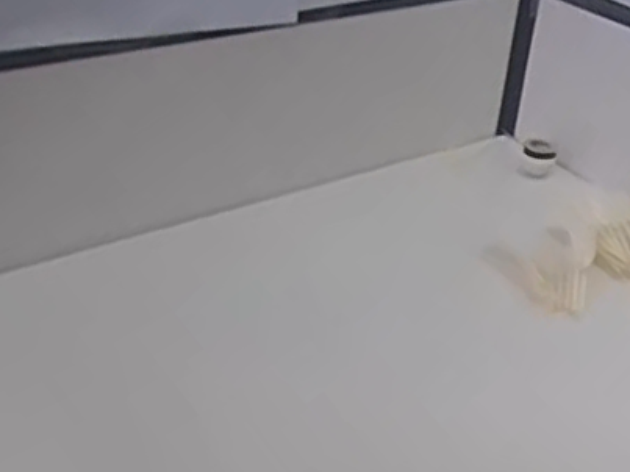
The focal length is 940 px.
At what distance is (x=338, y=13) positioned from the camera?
0.624 m

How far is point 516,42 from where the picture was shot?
2.403 feet

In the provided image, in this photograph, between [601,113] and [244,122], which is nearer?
[244,122]

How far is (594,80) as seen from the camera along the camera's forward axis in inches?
28.55

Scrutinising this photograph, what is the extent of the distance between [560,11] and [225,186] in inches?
11.65

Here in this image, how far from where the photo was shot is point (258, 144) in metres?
0.646

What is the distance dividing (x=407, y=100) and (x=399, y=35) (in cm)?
5.6

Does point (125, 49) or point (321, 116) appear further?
point (321, 116)

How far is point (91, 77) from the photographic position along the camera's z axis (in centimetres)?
56.1

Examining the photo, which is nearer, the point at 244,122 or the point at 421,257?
the point at 244,122

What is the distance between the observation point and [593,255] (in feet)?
1.945

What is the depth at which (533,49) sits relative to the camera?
737 mm

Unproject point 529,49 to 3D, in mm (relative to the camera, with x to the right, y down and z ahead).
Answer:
(169, -148, 737)

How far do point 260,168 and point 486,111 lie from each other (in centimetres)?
21.1

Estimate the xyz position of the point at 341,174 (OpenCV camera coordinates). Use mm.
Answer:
(20, -46, 695)

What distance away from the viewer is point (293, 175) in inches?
26.41

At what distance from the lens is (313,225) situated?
691 millimetres

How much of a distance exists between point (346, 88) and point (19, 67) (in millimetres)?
229

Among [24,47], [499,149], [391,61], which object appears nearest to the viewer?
[24,47]

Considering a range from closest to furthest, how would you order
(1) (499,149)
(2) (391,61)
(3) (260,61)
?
(3) (260,61) → (2) (391,61) → (1) (499,149)

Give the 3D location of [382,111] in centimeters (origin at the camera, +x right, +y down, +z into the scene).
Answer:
(5.0, -9.2, 69.5)

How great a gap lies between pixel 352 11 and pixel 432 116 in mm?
129

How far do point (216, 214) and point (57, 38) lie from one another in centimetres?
16.7
